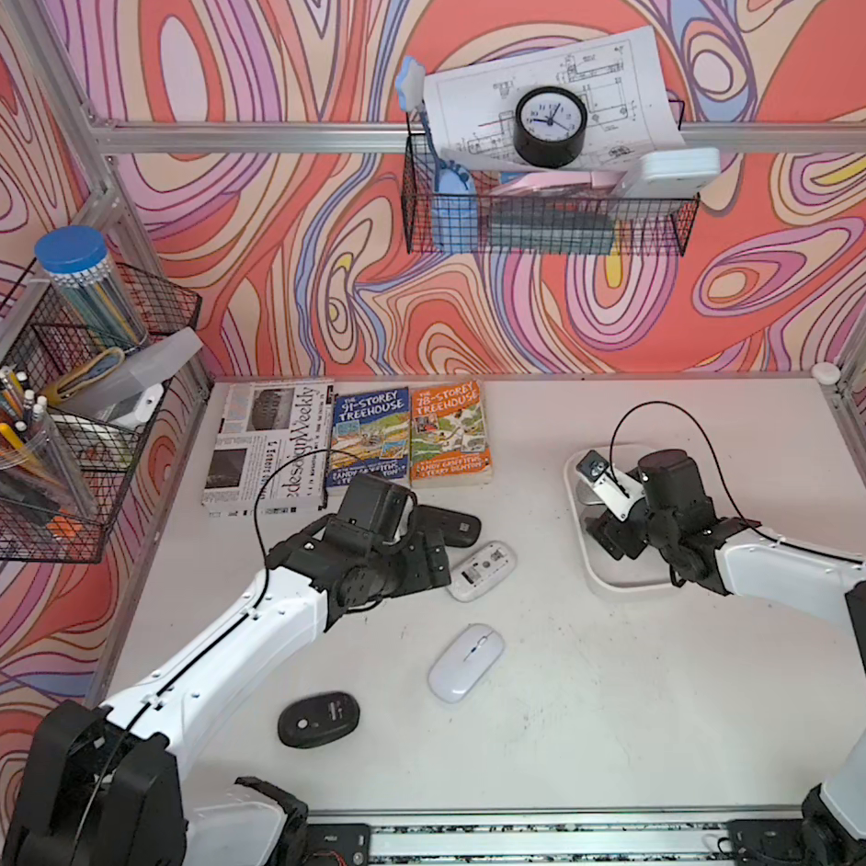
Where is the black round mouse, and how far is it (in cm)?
(317, 720), 82.2 cm
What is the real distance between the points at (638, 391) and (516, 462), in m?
0.276
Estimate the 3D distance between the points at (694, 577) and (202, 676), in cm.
47.2
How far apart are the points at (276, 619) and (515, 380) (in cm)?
79.9
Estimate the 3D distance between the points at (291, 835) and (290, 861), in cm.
2.5
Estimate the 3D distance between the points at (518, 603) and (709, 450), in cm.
35.7
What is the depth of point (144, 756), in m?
0.414
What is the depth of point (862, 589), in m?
0.506
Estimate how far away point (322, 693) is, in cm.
86.1
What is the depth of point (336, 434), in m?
1.120
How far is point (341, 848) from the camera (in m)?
0.749
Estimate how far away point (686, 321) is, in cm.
118.1
